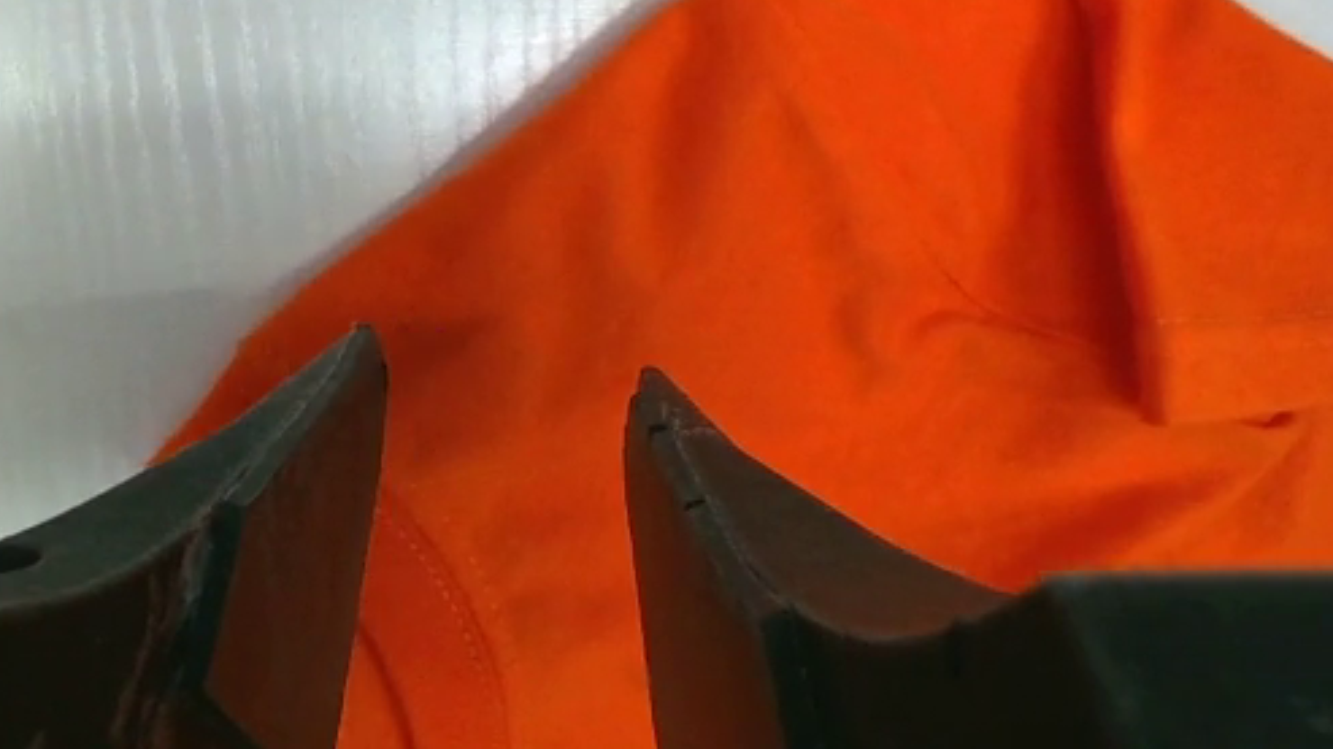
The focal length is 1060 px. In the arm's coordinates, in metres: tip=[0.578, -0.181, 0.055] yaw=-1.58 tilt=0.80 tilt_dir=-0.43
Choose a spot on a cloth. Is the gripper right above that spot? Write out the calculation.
Cloth: pixel (982, 217)
Spot straight below the gripper: (444, 362)
Offset right in the image ≈ 0.103 m
Offset up in the image ≈ 0.018 m
Image right, in the arm's axes = (cos(yaw), sin(yaw)) = (cos(-1.58), sin(-1.58)) = (-0.009, -1.000)
Image up, in the arm's axes = (-sin(yaw), cos(yaw)) = (1.000, -0.009)
Move = offset right · image right + offset up · image up = 0.103 · (-0.009, -1.000) + 0.018 · (1.000, -0.009) = (0.017, -0.103) m
Goal = tip + move = (0.578, -0.181) + (0.017, -0.103) = (0.595, -0.284) m
Length of the move = √(0.017² + (-0.103)²) = 0.104 m
Lined up (within 0.02 m)? 0.104 ≥ 0.02, so no
